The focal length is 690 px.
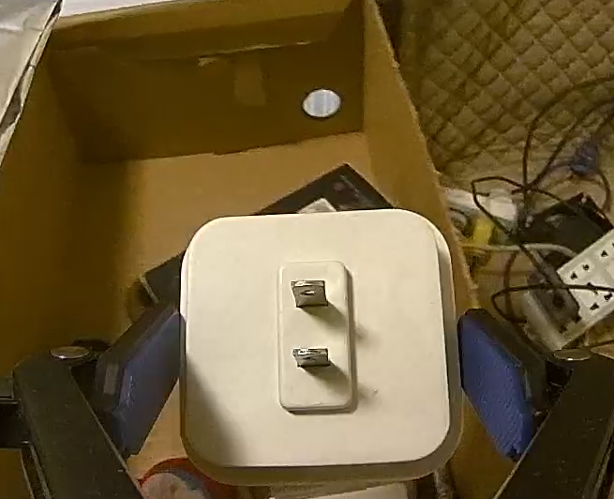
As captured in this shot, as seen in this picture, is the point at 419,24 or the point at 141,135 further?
the point at 419,24

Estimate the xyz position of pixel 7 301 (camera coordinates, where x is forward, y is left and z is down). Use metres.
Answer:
(0.328, 0.149, 0.029)

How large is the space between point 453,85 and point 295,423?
71.5cm

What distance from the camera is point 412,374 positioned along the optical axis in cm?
12.7

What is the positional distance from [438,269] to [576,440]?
6.2cm

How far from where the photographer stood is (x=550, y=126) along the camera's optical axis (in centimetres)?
83.5

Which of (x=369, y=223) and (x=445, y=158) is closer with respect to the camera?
(x=369, y=223)

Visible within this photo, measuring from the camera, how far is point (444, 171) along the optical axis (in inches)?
34.10

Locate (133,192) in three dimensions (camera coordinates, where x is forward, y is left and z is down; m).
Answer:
(0.477, 0.120, -0.038)

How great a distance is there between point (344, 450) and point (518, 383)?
0.04 meters

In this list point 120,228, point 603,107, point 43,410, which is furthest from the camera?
point 603,107

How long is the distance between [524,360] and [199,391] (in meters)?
0.06

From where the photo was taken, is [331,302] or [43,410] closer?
[43,410]

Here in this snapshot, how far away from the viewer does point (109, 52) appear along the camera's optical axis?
0.41m

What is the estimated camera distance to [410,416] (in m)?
0.12

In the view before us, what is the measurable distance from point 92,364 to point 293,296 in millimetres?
40

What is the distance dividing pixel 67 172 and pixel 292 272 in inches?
14.01

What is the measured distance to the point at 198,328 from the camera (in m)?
0.13

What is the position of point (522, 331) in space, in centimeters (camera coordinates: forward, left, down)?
(73.0, -23.0, 9.2)

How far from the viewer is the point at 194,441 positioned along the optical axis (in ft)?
0.41

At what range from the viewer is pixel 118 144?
1.571ft

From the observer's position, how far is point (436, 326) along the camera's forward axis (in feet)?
0.42

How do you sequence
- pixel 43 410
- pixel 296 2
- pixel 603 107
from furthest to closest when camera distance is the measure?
pixel 603 107 → pixel 296 2 → pixel 43 410
